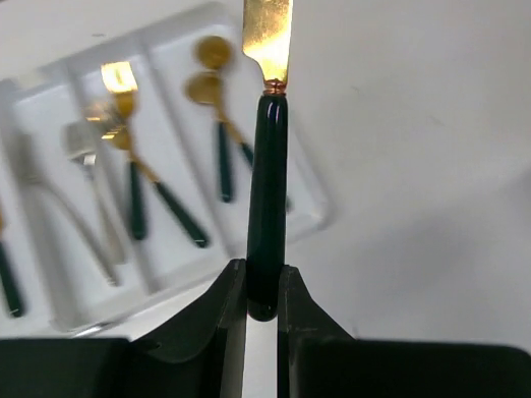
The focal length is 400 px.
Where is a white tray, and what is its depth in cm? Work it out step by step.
Pixel: (69, 299)
Opposite edges: (53, 63), (146, 309)
Size in the image = √((146 − 53)² + (309 − 63)²) = 263 px
Actual size ≈ 27.4 cm
Distance = focal length × actual size ÷ size in the image = 400 × 27.4 ÷ 263 = 41.7 cm
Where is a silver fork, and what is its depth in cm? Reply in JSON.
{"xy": [80, 150], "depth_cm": 41.5}
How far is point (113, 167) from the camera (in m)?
0.412
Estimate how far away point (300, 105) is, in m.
0.432
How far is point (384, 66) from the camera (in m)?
0.441
